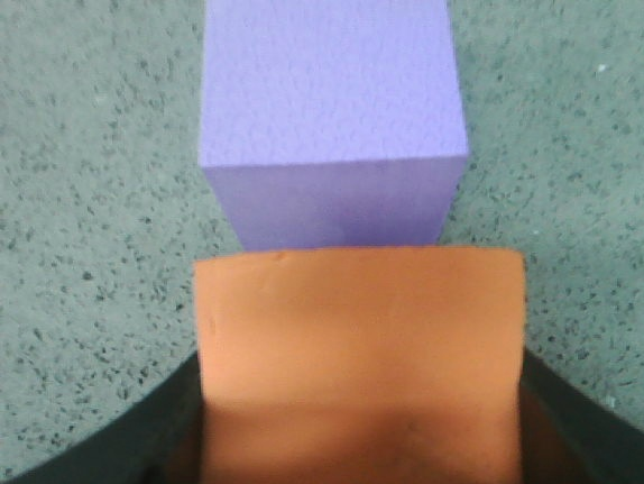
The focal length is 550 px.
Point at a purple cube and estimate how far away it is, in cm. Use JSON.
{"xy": [332, 131], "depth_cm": 12.4}
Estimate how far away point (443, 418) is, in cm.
9.0
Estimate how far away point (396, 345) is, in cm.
9.0
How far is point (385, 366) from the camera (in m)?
0.090
